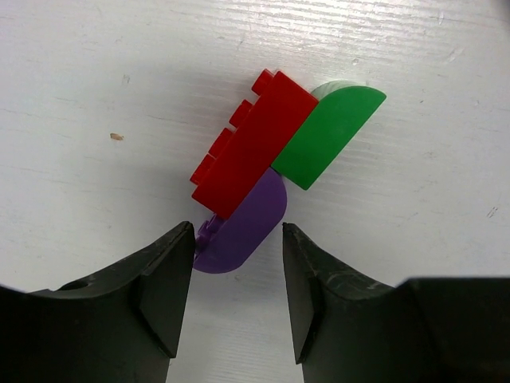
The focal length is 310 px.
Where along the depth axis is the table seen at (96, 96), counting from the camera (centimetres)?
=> ~15.3 centimetres
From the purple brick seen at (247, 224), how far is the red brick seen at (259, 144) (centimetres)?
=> ~3.8 centimetres
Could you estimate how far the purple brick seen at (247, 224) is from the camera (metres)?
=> ~0.140 metres
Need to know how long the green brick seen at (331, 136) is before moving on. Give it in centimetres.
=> ~4.5 centimetres
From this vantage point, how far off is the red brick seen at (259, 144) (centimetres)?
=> ~12.4 centimetres
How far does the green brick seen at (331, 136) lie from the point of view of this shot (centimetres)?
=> ~12.4 centimetres
